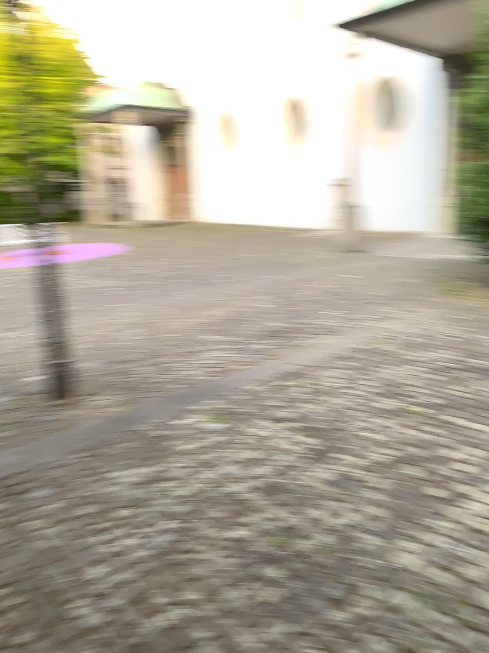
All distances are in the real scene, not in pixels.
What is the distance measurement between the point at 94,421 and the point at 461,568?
2.55 m

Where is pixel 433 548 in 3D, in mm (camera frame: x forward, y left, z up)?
(2223, -768, -916)

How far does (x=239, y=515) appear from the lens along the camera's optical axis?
254cm

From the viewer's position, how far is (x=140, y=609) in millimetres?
1984

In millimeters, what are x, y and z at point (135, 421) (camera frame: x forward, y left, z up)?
(3740, 762, -663)

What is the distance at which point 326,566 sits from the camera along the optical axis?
2.16 m

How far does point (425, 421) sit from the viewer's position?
3.41 metres

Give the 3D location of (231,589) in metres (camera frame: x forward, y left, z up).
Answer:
(2.06, 0.05, -1.00)

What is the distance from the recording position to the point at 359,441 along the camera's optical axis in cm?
320

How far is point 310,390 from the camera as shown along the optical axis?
407 cm

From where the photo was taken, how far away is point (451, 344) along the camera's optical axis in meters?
4.88

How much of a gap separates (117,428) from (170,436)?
1.35 feet

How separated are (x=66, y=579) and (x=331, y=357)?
3.07m

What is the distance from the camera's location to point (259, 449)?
319cm

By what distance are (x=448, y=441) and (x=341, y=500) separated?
0.89 metres

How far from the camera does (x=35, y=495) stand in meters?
2.87

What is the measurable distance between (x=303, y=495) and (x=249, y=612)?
0.81 meters

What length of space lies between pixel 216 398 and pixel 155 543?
1.76 metres
